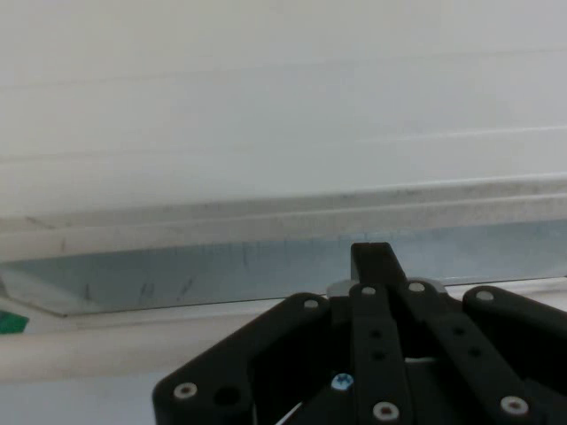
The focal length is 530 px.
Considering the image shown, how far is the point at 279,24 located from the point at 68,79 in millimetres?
83

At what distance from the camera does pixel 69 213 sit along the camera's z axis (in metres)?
0.200

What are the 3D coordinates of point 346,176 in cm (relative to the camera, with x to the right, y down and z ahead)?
(2.3, -1.3, 19.9)

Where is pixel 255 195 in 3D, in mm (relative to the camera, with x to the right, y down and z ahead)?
(-11, -6, 199)

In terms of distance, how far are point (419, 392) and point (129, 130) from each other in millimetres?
142

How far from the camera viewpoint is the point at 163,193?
0.199 metres

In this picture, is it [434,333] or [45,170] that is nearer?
[434,333]

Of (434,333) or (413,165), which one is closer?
(434,333)

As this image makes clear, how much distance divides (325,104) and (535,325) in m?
0.107

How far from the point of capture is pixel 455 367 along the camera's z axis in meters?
0.107

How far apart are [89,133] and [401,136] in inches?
4.58

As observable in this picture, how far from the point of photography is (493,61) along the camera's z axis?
20.1 cm

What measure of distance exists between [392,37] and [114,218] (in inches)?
4.90

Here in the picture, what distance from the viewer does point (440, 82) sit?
0.201 meters

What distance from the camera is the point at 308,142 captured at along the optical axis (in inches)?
7.87

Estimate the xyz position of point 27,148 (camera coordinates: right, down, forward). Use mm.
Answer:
(-96, -24, 201)

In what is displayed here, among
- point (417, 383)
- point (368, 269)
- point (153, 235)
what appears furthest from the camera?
point (153, 235)

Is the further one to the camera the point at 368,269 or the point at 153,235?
the point at 153,235

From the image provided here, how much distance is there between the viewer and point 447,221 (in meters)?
0.215

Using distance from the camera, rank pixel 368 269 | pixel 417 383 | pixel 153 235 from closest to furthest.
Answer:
pixel 417 383
pixel 368 269
pixel 153 235

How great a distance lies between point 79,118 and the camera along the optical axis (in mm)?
203

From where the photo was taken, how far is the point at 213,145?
201 millimetres

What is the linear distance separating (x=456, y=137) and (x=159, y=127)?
0.362ft
